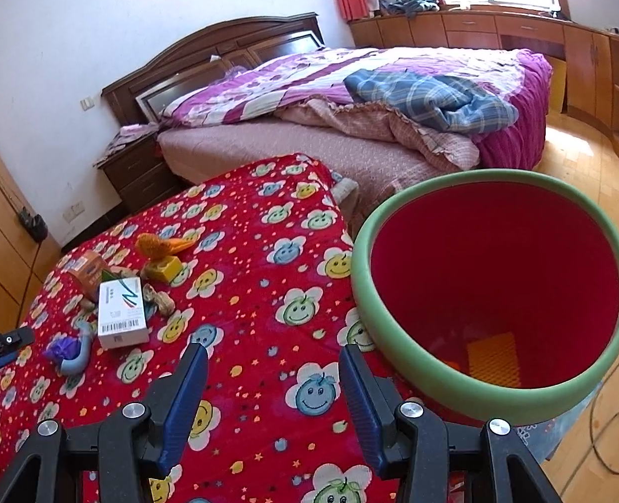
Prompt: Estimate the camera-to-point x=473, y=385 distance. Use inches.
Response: 5.5

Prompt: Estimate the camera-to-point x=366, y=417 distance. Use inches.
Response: 3.1

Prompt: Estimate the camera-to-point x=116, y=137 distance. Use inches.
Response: 70.0

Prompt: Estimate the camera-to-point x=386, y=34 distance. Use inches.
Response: 99.7

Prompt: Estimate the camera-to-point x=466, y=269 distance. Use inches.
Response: 13.4

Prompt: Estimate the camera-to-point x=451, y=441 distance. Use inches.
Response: 2.6

